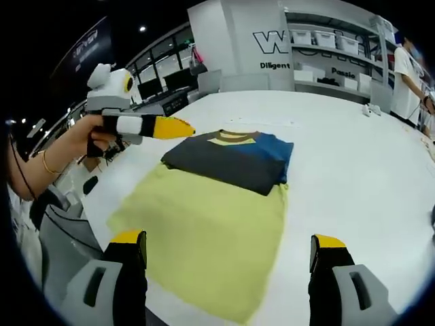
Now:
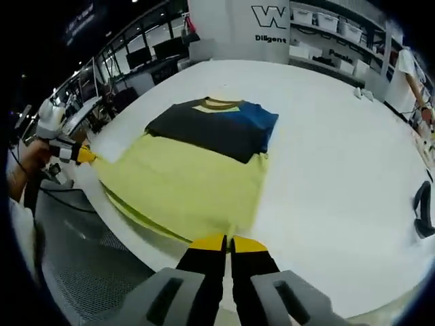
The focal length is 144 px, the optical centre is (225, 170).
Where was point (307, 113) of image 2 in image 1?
[321, 138]
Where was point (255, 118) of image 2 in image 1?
[272, 149]
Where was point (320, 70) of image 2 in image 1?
[327, 93]
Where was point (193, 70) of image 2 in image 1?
[204, 103]
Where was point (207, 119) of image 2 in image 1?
[223, 152]
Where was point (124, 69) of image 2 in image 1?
[137, 99]
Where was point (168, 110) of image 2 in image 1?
[182, 143]
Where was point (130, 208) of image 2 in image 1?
hidden
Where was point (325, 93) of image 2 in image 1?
[336, 113]
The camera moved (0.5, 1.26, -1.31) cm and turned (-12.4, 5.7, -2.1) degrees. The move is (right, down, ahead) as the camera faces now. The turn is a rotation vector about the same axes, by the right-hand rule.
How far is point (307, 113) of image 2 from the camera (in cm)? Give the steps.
Same point in image 1: (321, 138)
Lens distortion: too large to triangulate
Estimated depth ≈ 34.6 cm
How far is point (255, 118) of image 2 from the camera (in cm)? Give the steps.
Same point in image 1: (272, 149)
Lens distortion: small
Corrected for the turn = (272, 149) rotated by (12.4, -5.7, 2.1) degrees = (260, 118)
Shift in x = 260 - 255 = 5 px, too small to triangulate
Estimated depth ≈ 32.8 cm
